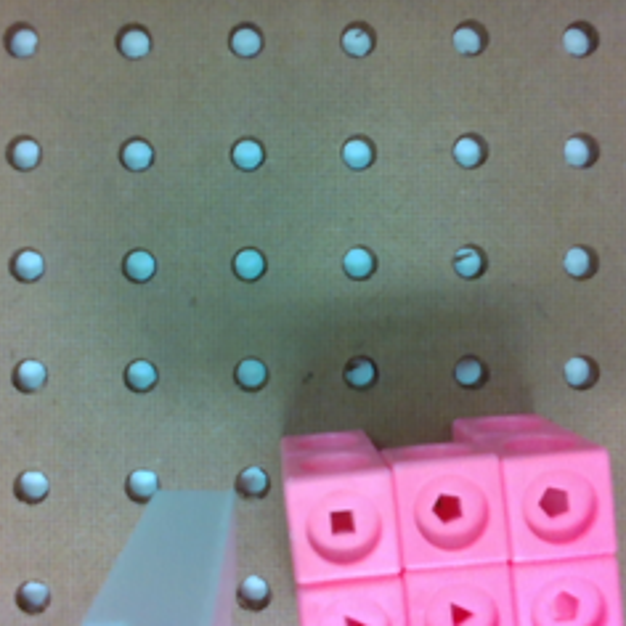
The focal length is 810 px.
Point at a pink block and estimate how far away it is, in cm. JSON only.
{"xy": [449, 486], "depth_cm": 14.9}
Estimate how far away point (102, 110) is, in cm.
18.4
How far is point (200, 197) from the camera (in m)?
0.185
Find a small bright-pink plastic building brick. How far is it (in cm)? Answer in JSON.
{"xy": [338, 492], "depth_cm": 14.8}
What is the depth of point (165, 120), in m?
0.184
